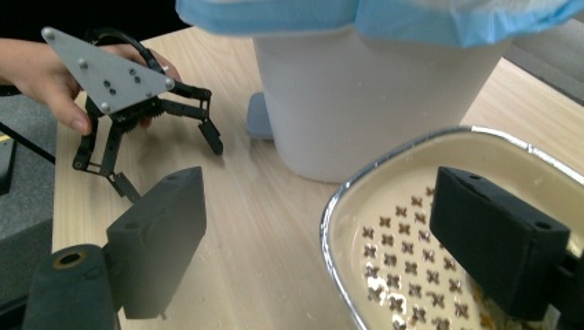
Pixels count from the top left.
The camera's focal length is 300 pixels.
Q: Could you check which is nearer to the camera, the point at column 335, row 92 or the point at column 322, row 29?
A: point at column 322, row 29
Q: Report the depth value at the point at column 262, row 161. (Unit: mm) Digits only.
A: 335
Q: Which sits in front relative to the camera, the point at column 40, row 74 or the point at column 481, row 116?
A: point at column 40, row 74
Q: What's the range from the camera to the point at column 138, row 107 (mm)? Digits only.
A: 289
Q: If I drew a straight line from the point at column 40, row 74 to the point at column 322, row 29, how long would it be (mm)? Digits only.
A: 271
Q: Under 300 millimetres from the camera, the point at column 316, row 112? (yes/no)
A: yes
